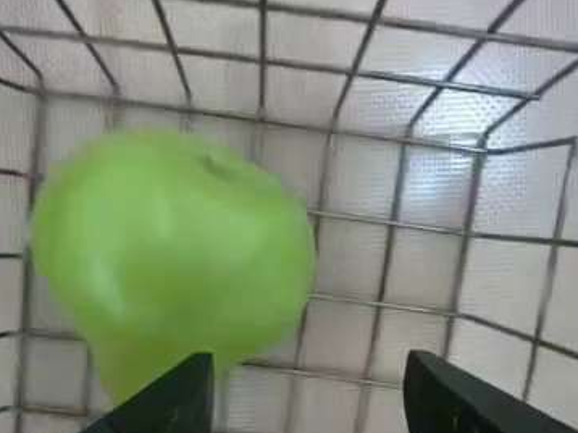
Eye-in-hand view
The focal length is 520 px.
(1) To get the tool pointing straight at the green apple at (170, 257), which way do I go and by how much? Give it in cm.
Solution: Just 3.3 centimeters to the left and 1.6 centimeters up.
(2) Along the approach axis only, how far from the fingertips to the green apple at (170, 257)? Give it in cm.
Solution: That'd be 2.9 centimeters.
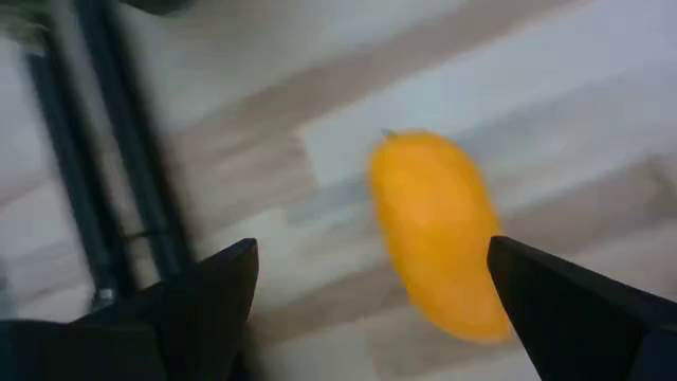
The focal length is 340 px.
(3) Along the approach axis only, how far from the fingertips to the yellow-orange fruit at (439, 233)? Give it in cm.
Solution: That'd be 6.6 centimeters.
